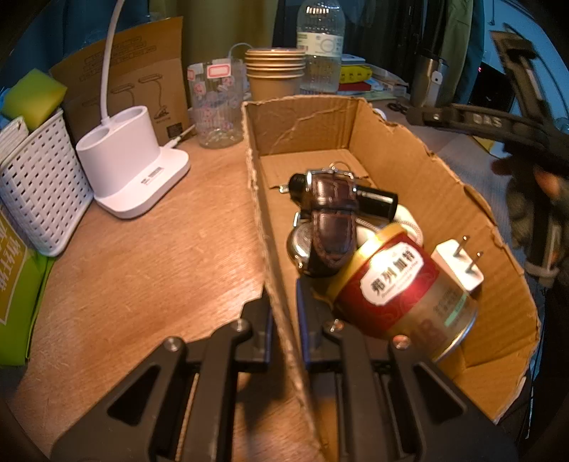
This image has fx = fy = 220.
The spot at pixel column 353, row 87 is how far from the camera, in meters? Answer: The spot at pixel column 353, row 87 sits about 0.381 meters away.
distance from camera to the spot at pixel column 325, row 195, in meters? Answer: It's about 0.096 meters away.
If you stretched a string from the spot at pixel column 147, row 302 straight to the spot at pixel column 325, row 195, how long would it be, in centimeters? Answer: Around 13.0 centimeters.
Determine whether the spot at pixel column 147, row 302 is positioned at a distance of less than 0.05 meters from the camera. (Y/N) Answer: N
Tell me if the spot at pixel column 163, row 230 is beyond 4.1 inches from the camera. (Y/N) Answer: Y
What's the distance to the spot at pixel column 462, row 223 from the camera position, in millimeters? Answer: I'd say 105 millimeters.
